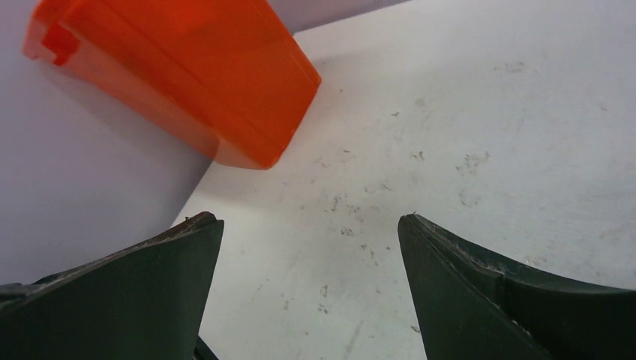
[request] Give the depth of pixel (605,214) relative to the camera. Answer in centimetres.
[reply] about 27.0 cm
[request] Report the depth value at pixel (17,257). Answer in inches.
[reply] about 23.1 in
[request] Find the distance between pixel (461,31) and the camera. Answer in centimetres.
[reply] about 49.4 cm
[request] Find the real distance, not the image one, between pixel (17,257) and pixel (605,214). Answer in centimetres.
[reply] about 85.5 cm
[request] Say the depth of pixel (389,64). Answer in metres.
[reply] about 0.559 m
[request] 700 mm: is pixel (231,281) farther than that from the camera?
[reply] no
